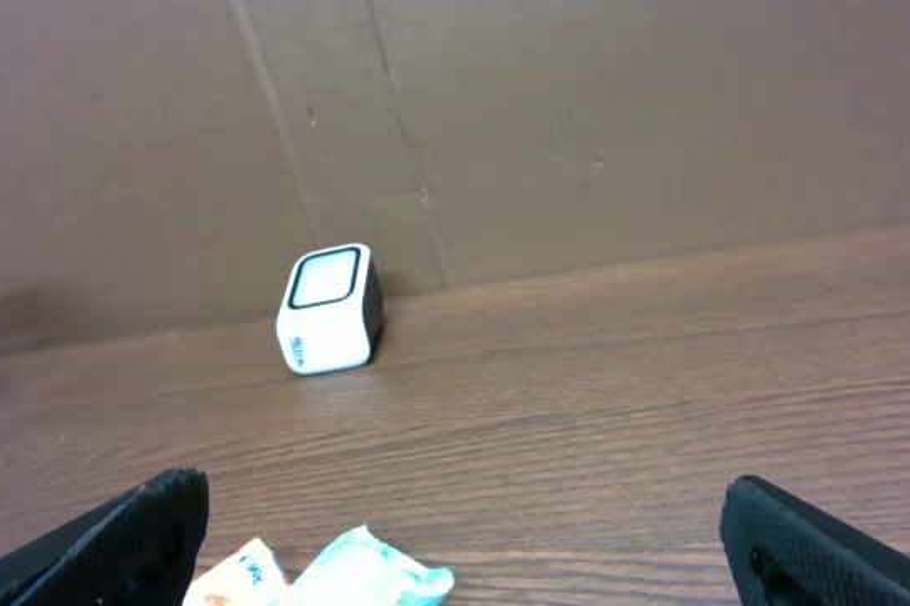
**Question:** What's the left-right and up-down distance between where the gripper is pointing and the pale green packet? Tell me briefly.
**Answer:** Roughly 2.1 inches left and 6.8 inches down.

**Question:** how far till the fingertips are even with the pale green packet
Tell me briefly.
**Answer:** Approximately 4.9 inches.

